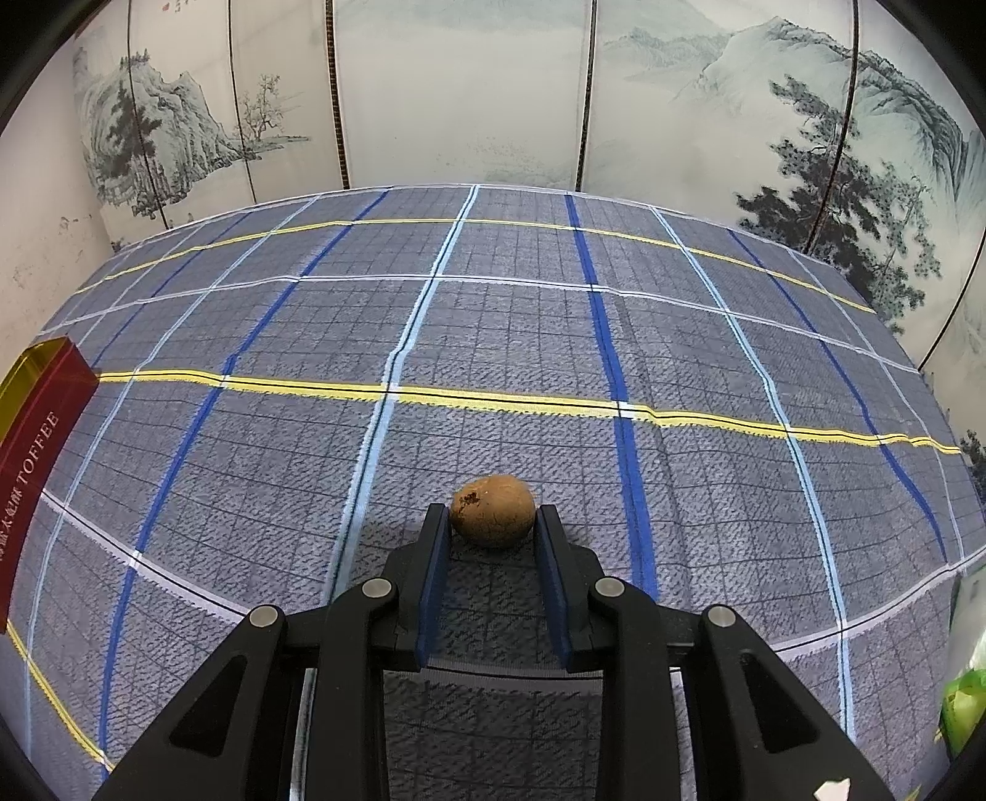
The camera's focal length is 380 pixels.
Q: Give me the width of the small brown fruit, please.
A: Approx. 1.0 in
